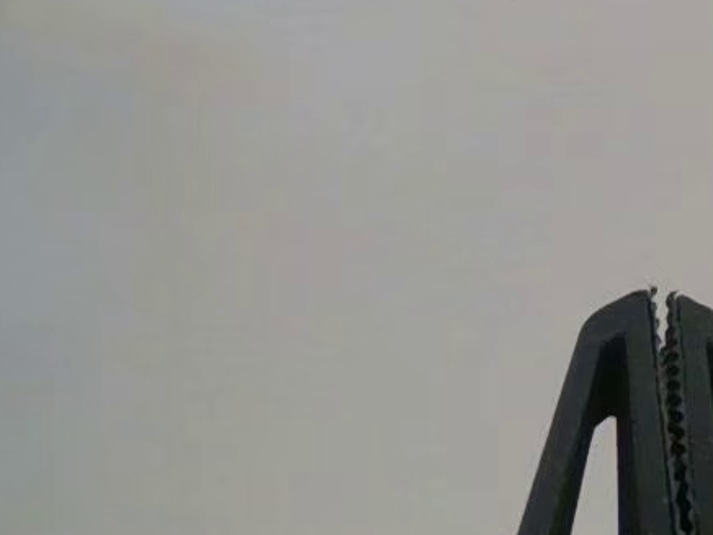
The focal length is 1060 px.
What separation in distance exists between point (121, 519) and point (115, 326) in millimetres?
65

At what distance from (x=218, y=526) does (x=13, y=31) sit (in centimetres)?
15.0

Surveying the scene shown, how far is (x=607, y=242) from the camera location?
0.915ft

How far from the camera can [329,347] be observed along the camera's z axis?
1.007 ft

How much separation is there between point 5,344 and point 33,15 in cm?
9.5

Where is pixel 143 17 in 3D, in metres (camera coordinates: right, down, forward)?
(-0.052, -0.062, 0.290)

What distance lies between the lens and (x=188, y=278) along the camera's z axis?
31.0 centimetres

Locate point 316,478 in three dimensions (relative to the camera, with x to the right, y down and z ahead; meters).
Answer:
(-0.012, 0.064, 0.322)

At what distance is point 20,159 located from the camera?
31.1 centimetres

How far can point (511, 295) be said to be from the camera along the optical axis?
290 millimetres

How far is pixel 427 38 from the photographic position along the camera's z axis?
0.900ft

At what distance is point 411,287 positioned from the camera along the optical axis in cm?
29.6

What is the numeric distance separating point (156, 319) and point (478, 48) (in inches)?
4.74

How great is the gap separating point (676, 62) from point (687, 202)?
0.036m

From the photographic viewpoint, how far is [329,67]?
28.3 centimetres

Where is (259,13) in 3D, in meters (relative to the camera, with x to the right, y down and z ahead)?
(-0.023, -0.063, 0.283)

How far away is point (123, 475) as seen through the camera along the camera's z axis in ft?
1.104

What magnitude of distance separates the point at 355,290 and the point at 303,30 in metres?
0.069
